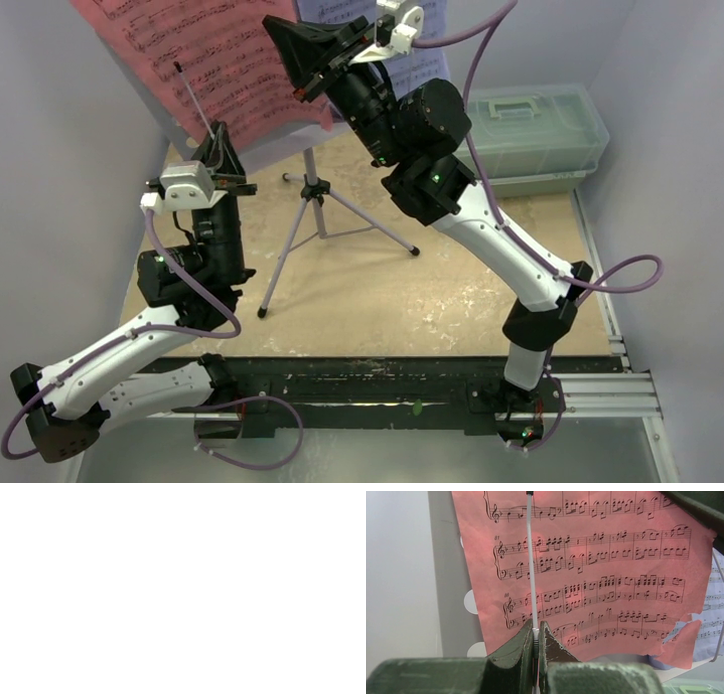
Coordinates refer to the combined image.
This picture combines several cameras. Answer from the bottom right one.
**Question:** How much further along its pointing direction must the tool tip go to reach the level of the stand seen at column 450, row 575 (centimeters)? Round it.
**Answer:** 3

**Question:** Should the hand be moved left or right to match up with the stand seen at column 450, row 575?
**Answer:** left

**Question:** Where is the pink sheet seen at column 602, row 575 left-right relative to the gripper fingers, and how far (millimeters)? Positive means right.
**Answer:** 63

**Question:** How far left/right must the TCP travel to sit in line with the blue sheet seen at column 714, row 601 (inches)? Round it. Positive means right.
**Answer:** 10

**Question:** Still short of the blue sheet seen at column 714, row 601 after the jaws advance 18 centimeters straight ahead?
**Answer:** No

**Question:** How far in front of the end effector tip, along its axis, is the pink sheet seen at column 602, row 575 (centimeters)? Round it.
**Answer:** 6

